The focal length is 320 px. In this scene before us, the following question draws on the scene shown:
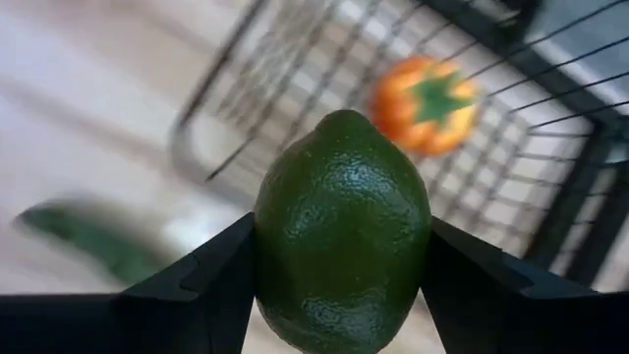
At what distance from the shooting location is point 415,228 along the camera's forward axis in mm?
86

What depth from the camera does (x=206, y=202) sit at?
27.5 centimetres

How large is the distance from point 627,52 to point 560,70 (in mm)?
76

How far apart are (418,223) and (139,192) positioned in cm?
25.0

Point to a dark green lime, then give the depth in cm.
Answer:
(342, 231), 8.2 cm

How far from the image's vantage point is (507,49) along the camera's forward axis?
11.13 inches

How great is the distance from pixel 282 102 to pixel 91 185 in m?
0.172

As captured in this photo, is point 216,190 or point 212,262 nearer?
point 212,262

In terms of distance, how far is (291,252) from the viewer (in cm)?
8.4

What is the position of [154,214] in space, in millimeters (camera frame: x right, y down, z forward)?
(-134, 34, 269)

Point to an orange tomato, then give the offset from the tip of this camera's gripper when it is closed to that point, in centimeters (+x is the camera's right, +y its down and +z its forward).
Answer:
[424, 104], offset (7.0, -7.0, 12.2)

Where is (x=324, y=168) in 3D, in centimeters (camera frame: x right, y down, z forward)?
(0.3, -0.2, 8.5)

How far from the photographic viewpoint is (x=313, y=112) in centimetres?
28.2

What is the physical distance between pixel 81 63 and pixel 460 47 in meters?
0.329

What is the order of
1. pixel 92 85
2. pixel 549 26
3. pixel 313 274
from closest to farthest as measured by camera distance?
pixel 313 274 < pixel 92 85 < pixel 549 26

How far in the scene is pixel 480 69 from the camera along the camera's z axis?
0.996 feet

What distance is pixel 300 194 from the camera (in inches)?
3.35

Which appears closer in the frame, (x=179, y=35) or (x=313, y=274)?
(x=313, y=274)

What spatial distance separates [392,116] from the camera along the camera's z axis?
0.779 feet
